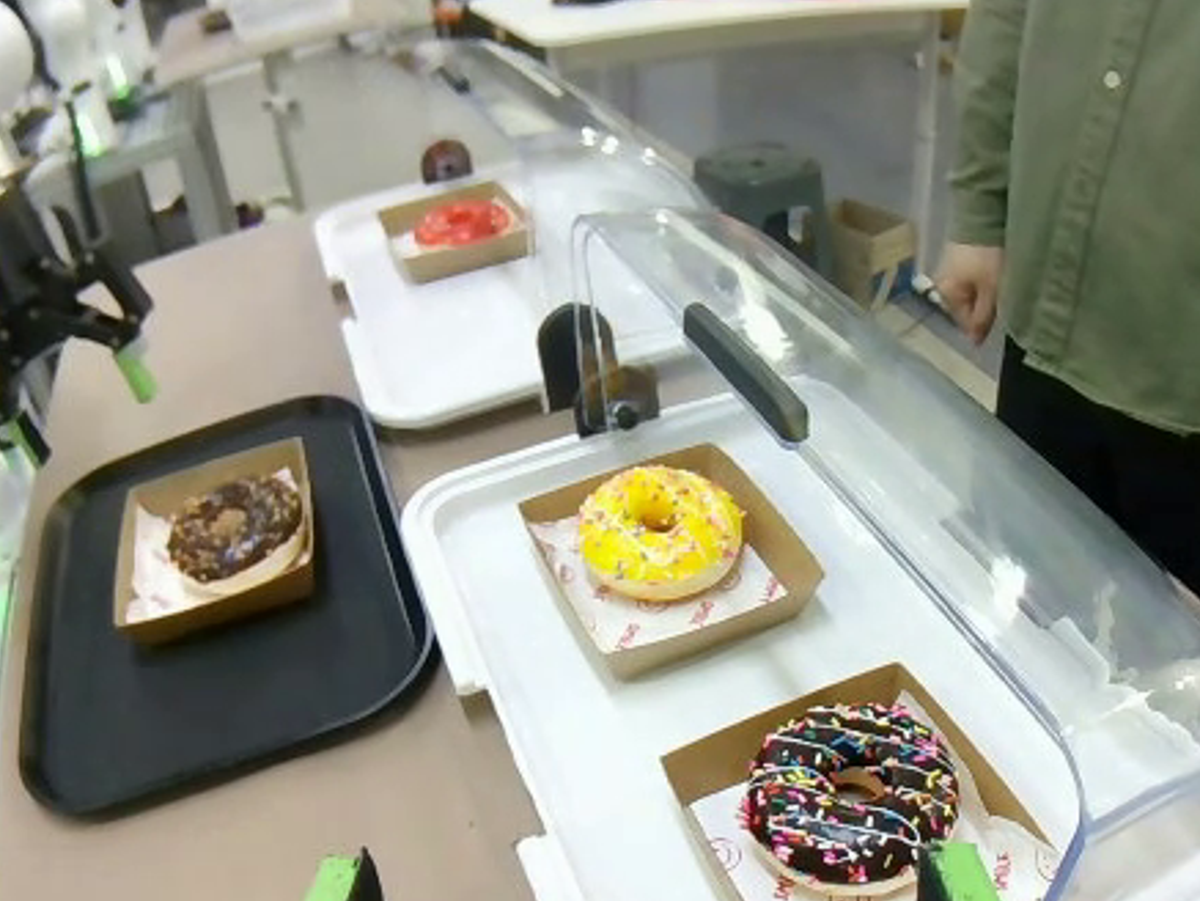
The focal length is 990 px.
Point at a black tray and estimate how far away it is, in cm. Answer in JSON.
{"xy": [127, 726], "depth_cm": 50.1}
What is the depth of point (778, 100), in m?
2.428
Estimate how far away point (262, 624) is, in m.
0.559
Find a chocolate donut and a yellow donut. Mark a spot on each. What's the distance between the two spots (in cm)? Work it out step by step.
Chocolate donut: pixel (830, 839), depth ≈ 40.2 cm
Yellow donut: pixel (660, 528), depth ≈ 56.9 cm
Gap in the image plane ≈ 15.5 cm
Depth gap = 56.9 − 40.2 = 16.7 cm
Total distance = √(gap in the image plane² + depth gap²) = √(15.5² + 16.7²) = 22.8 cm
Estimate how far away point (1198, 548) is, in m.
0.689
